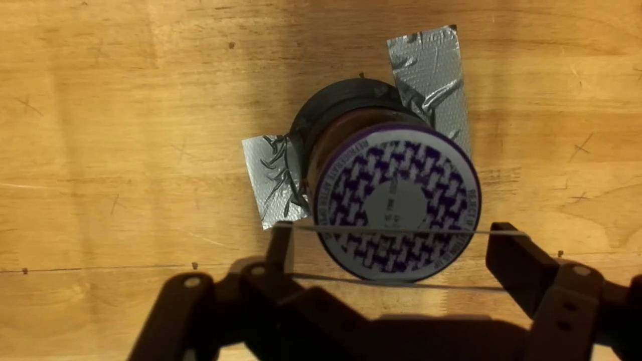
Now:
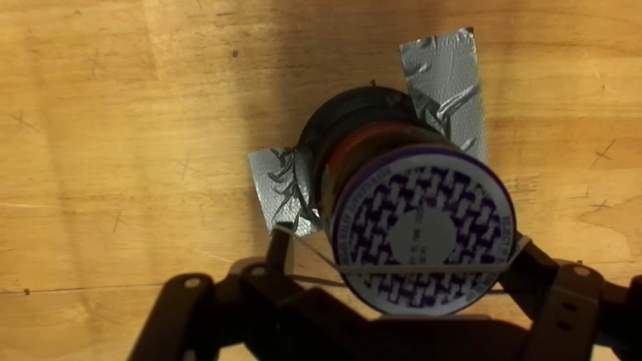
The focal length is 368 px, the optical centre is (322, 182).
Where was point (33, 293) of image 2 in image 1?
[31, 273]
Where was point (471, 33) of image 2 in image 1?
[455, 30]
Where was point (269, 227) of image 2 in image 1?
[261, 214]
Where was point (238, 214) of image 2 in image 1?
[231, 199]
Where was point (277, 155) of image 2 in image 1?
[270, 142]
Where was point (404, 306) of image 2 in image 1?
[377, 271]
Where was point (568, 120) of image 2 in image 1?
[547, 114]
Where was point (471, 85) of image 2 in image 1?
[454, 80]
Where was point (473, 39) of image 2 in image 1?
[456, 36]
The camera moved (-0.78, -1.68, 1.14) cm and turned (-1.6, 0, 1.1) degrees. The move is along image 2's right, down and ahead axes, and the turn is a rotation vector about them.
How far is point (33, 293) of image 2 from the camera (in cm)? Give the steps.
Match in image 1: (31, 273)
Lens distortion: small
With the camera's turn undone = (31, 273) rotated by (1.6, 0, -1.1) degrees = (35, 268)
Disparity in y = 268 − 293 = -25 px
Pixels from centre = 268 − 182 = 86 px
Depth = (focal length × move down − pixels from centre × move ahead) ÷ disparity = (368 × (-1.68) − 86 × 1.14) ÷ (-25) = (-618.24 − 98.04) ÷ (-25) = -716.28 ÷ (-25) = 28.7 cm
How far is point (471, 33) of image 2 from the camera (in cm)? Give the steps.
Match in image 1: (455, 30)
Lens distortion: small
With the camera's turn undone = (455, 30) rotated by (1.6, 0, -1.1) degrees = (454, 15)
Disparity in y = 15 − 33 = -18 px
Pixels from centre = 15 − 182 = -167 px
Depth = (focal length × move down − pixels from centre × move ahead) ÷ disparity = (368 × (-1.68) − (-167) × 1.14) ÷ (-18) = (-618.24 − (-190.38)) ÷ (-18) = -427.86 ÷ (-18) = 23.8 cm
